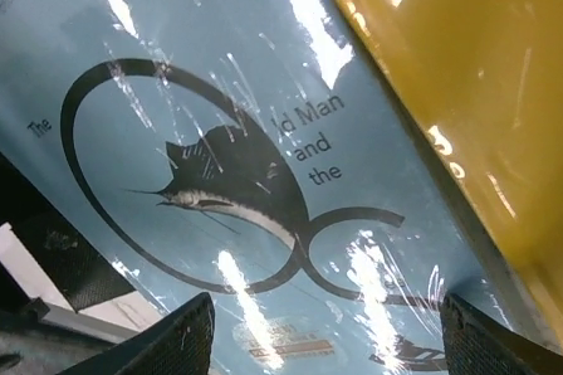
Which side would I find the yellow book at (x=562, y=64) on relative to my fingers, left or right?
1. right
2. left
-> 1. right
